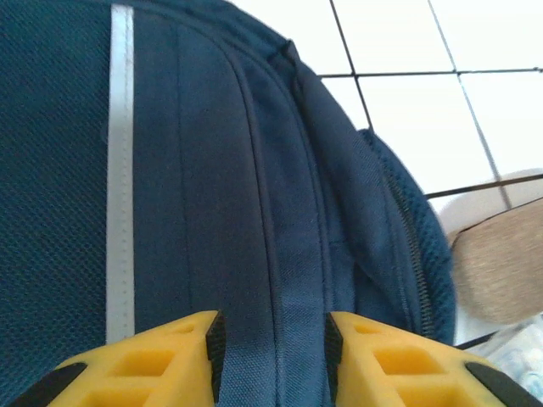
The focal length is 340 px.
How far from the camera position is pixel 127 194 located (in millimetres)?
124

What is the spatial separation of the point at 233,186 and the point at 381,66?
0.620ft

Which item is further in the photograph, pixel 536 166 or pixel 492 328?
pixel 536 166

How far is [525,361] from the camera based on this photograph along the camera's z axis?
0.216 m

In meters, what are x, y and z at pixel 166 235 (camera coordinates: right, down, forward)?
(-0.038, 0.011, 0.124)

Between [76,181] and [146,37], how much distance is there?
7.3 cm

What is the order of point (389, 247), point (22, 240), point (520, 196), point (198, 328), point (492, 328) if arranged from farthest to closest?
point (520, 196), point (492, 328), point (389, 247), point (22, 240), point (198, 328)

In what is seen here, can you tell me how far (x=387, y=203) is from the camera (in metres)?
0.151

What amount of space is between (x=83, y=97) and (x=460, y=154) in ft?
0.829

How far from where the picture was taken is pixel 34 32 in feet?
0.426

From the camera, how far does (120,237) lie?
0.391ft

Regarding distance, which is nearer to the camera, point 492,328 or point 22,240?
point 22,240

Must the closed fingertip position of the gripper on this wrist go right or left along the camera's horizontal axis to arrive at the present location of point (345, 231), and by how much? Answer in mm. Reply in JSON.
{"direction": "right", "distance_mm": 34}

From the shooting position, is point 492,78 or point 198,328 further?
point 492,78

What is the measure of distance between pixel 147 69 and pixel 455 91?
245mm

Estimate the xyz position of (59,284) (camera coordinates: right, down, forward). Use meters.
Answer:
(-0.070, 0.026, 0.111)

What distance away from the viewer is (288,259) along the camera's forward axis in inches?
5.51

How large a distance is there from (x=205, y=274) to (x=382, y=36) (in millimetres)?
246

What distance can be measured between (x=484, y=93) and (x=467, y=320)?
0.189 metres

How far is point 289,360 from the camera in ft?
0.434

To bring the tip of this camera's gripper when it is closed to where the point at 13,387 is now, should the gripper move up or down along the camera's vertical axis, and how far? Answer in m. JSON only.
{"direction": "down", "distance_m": 0.021}

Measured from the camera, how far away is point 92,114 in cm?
12.8

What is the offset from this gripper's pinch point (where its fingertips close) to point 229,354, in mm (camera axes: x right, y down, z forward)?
(-16, 20, 27)

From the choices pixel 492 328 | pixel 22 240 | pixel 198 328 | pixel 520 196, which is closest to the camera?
pixel 198 328

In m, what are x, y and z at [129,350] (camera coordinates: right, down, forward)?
(-0.029, 0.030, 0.069)

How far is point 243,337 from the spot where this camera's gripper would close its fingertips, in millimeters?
35

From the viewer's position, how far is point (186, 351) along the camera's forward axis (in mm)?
68
